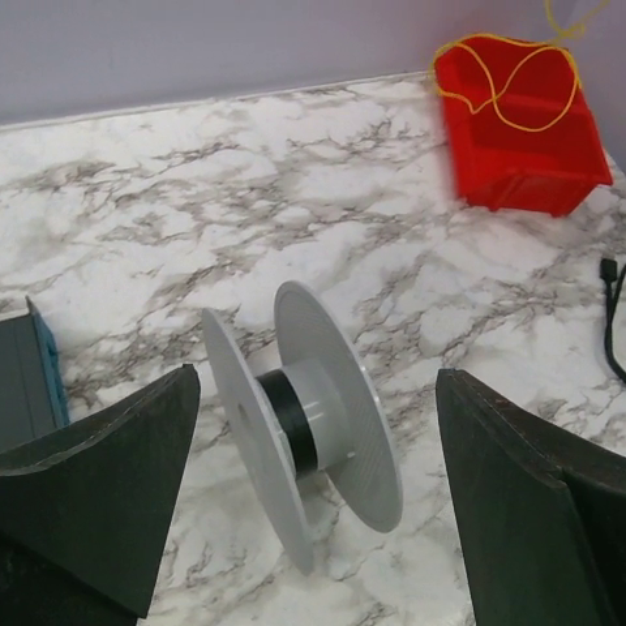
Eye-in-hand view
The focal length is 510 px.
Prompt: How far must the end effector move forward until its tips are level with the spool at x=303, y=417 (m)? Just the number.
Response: 0.088

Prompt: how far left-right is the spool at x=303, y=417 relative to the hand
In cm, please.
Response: left by 2.0

